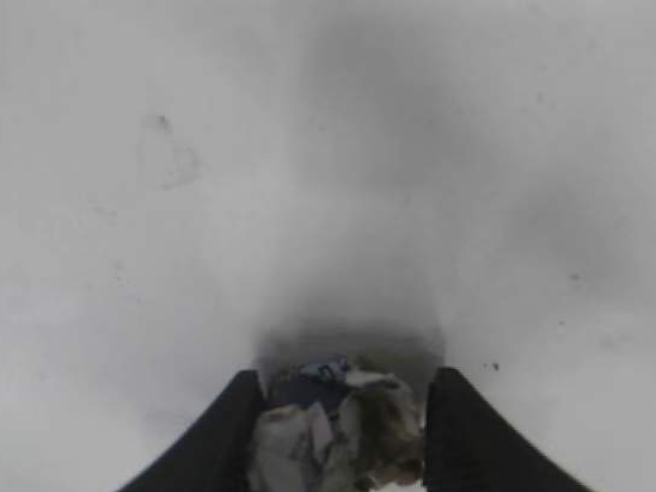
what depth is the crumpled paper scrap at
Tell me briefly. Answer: 0.104 m, roughly.
